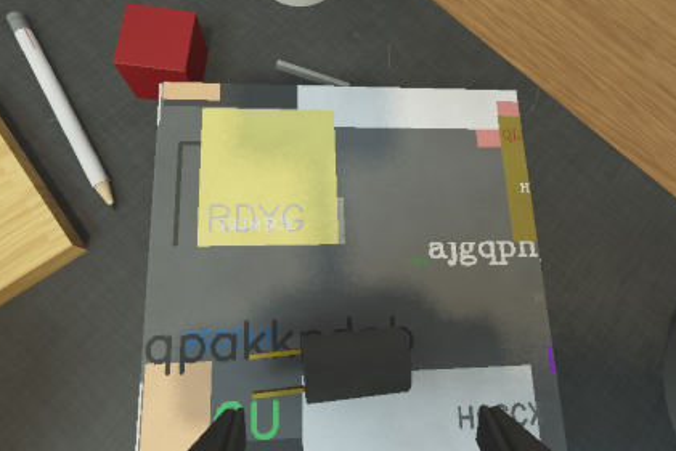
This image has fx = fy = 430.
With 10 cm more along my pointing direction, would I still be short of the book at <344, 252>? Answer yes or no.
No.
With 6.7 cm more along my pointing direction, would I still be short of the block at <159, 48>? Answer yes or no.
Yes.
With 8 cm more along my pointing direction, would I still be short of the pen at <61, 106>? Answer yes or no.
Yes.
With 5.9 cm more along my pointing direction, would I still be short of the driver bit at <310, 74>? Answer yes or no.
Yes.
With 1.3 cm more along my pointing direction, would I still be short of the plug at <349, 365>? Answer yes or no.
Yes.
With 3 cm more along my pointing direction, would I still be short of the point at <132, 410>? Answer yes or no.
Yes.
